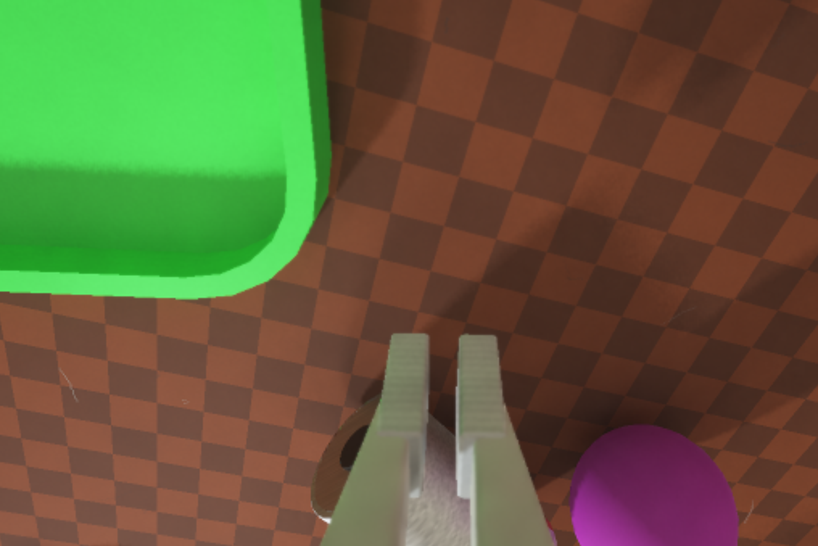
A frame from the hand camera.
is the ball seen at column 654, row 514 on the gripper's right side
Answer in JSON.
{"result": true}
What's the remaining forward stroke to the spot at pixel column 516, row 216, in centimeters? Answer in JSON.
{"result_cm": 2.8}
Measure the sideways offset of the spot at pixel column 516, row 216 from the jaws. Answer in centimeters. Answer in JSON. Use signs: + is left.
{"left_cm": -1.6}
